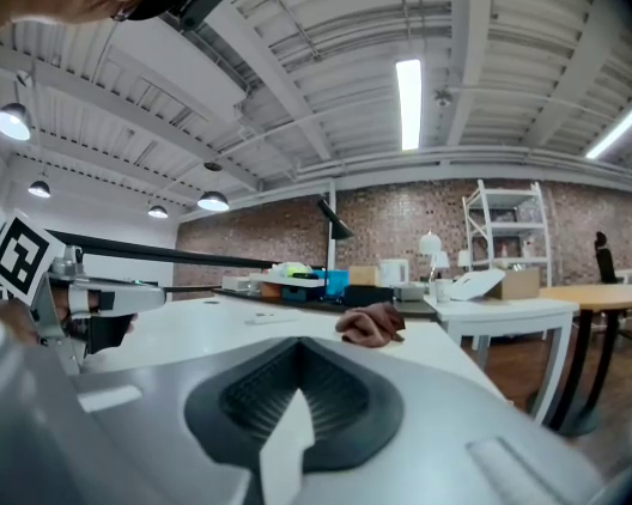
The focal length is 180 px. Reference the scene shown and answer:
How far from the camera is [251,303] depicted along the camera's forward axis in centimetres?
88.9

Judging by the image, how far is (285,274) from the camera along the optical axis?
0.940m

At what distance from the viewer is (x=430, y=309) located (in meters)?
0.626

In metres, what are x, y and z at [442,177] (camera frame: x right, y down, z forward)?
(2.002, -1.158, 2.440)

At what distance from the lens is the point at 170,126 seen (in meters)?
1.885

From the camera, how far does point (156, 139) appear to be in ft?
5.986

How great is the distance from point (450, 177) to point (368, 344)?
10.459 feet

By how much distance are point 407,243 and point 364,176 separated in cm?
133.7

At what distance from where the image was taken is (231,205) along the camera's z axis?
4.228 meters

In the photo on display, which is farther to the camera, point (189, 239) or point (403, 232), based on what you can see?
point (189, 239)

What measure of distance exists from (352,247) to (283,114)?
7.325ft

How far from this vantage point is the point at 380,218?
110.24 inches

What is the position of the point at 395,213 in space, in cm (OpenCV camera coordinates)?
(125.4, -60.5, 270.8)

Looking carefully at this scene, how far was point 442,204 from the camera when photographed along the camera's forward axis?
7.980 feet

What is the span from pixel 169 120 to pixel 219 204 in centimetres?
156.8

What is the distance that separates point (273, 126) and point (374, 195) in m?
1.913

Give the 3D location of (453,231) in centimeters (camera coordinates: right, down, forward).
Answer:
(202.3, -30.1, 234.0)

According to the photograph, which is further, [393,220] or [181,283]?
[181,283]

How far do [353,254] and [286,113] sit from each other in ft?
7.591

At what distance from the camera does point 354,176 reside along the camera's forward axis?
9.903 ft

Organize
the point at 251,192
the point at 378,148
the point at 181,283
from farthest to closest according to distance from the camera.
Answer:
the point at 181,283, the point at 251,192, the point at 378,148

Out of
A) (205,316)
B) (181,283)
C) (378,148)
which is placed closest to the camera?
(205,316)
